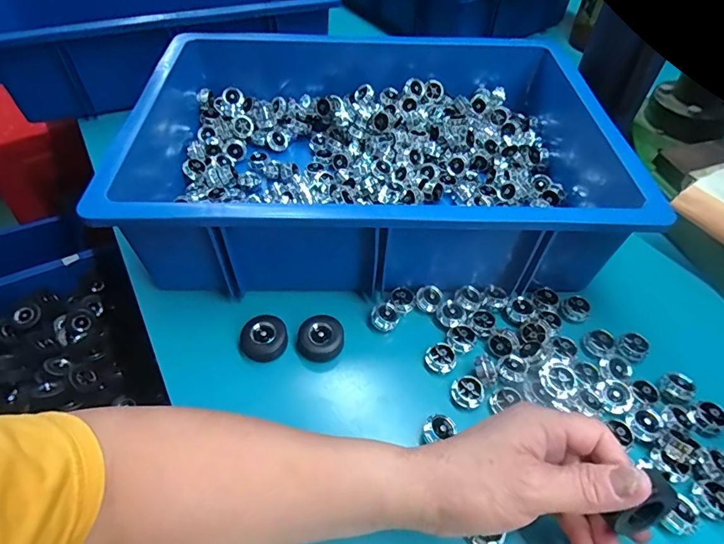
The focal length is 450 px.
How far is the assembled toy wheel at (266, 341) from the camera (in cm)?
37.4
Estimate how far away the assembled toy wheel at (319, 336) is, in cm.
37.6
